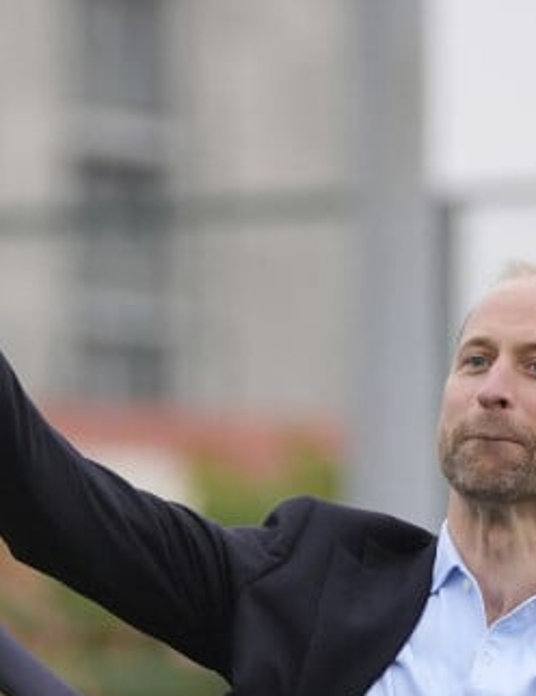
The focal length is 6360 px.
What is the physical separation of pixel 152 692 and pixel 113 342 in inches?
180

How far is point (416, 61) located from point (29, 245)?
5.53 m

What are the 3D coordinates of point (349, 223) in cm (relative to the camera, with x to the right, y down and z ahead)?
(26, -40, 2073)

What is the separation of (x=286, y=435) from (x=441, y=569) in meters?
11.3

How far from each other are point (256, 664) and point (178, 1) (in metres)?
44.4

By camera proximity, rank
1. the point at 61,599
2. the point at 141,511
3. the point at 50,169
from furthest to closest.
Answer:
1. the point at 50,169
2. the point at 61,599
3. the point at 141,511

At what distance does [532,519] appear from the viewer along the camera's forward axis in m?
8.11

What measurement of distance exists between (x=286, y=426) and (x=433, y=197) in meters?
3.07

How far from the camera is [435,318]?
17225 mm

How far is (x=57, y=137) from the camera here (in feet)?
164

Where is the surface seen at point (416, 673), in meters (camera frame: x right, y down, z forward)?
(0.19, 0.41, 8.09)

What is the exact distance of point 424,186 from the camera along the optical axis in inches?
623

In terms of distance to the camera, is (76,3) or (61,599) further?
(76,3)

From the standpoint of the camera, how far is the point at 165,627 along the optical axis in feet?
26.7

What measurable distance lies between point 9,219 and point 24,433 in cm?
1281

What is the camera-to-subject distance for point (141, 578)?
315 inches

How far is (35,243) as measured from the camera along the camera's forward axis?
20.8 m

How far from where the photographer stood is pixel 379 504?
1558cm

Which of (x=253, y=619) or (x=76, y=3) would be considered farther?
(x=76, y=3)

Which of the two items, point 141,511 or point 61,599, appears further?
point 61,599

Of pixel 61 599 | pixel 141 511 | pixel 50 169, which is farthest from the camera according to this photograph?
pixel 50 169

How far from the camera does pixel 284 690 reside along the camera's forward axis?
8.03 meters

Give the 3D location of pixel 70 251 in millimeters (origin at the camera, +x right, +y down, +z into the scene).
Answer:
(-648, -315, 20856)
